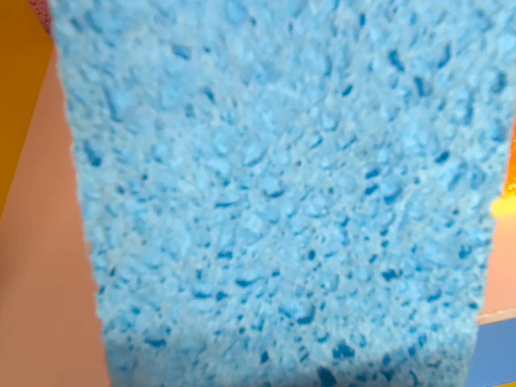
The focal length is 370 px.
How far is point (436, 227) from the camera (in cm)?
6.3
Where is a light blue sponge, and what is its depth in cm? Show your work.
Pixel: (291, 146)
Endpoints: (77, 186), (501, 186)
Size in pixels = 501 - 77 = 424 px
Physical size: about 7.0 cm
Depth = focal length * physical size / size in pixels = 370 * 7.0 / 424 = 6.1 cm
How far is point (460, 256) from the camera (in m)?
0.065
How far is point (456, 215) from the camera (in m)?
0.063
